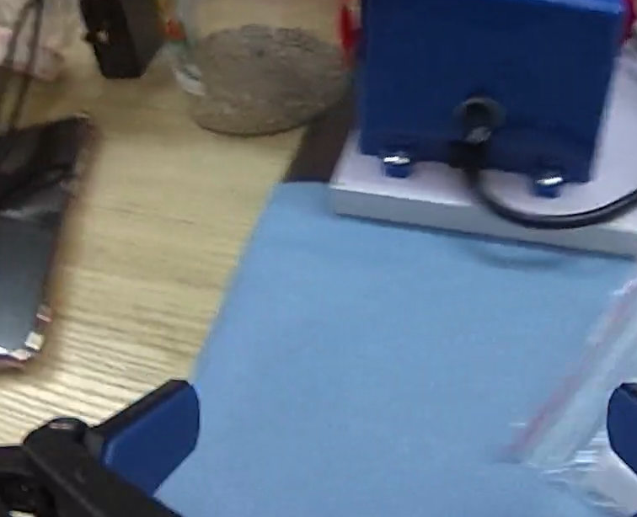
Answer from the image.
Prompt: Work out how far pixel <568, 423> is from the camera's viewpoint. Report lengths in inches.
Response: 7.3

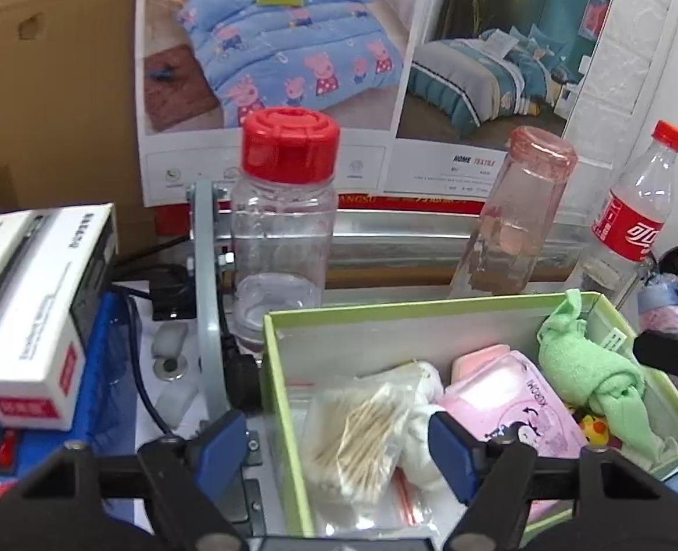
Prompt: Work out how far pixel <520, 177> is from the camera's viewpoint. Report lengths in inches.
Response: 10.7

